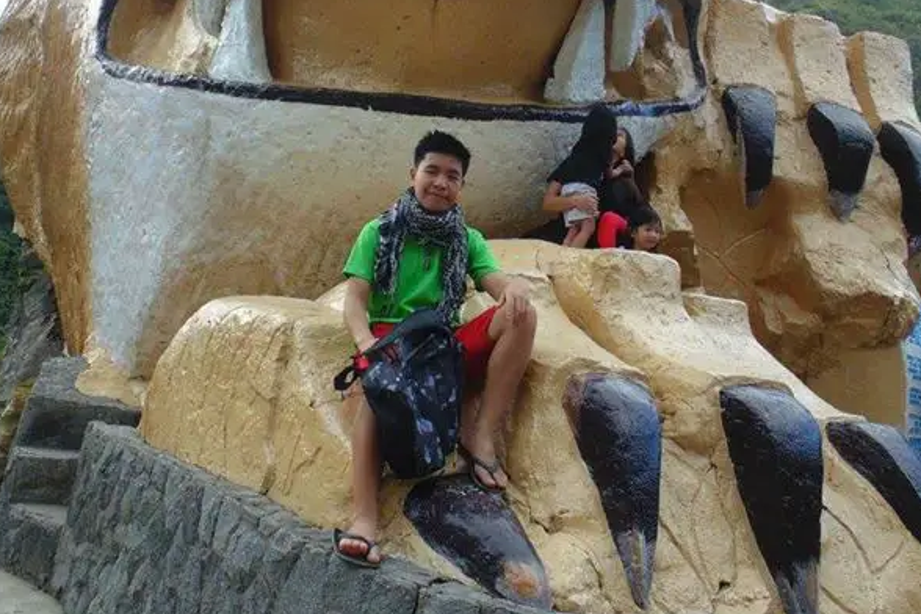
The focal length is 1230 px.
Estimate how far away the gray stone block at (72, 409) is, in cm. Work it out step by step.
Edges: (22, 417), (140, 416)
True size ~ 35.3 cm
Size in the image = sqrt((140 - 22)**2 + (417 - 416)**2) = 118 px
Distance = focal length * true size / size in the image = 1230 * 35.3 / 118 = 368.0 cm
